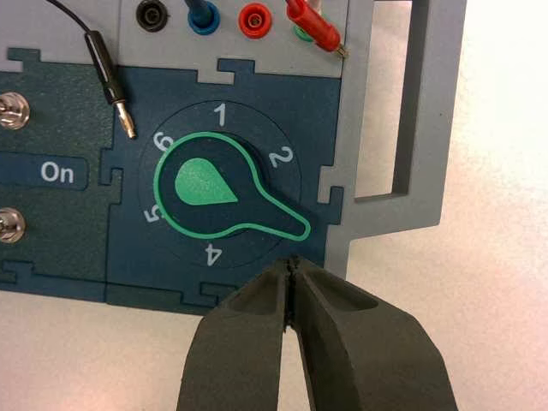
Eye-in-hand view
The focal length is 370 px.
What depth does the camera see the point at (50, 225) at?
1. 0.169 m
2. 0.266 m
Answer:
1.
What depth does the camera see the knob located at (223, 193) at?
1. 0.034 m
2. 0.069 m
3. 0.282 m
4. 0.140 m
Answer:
4.
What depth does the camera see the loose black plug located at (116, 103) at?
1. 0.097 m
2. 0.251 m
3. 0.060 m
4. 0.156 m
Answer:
4.
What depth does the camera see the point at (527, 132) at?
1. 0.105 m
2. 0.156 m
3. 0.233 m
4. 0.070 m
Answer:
3.
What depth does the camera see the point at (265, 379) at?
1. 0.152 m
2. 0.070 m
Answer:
2.
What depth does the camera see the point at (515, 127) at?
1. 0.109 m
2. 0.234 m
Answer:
2.
